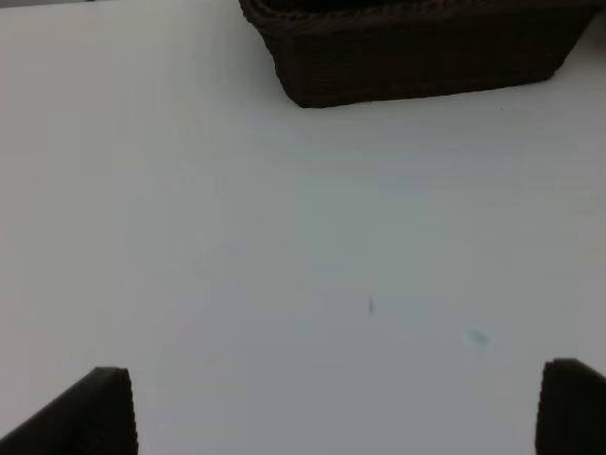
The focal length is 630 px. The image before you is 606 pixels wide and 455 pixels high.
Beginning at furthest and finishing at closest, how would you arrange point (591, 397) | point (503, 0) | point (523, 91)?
point (523, 91) → point (503, 0) → point (591, 397)

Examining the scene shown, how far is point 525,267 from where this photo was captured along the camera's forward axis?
435 millimetres

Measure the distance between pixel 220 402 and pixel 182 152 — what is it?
8.42 inches

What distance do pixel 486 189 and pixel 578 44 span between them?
0.205 m

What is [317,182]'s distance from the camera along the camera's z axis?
1.594ft

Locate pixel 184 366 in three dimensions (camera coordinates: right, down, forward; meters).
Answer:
(-0.074, 0.087, 0.397)

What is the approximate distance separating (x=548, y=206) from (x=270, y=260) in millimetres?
210

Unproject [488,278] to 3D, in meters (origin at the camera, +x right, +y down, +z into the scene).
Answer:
(0.127, 0.035, 0.430)

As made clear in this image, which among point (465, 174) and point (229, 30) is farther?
point (229, 30)

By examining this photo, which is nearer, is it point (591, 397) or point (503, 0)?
point (591, 397)

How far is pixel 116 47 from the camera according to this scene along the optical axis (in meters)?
0.590

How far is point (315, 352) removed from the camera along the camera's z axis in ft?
1.311

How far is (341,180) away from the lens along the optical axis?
0.487 m

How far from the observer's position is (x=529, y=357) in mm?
394

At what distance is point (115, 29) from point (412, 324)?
403 millimetres

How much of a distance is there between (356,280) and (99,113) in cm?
26.8

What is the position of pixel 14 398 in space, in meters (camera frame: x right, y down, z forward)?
(-0.174, 0.103, 0.387)

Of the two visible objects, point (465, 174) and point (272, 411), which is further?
point (465, 174)

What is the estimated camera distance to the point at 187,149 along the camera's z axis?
20.11 inches

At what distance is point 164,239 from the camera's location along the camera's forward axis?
1.499 feet

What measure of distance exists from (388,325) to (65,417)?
327mm

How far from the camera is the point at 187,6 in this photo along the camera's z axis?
2.050 ft

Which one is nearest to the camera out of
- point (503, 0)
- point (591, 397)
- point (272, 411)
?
point (591, 397)
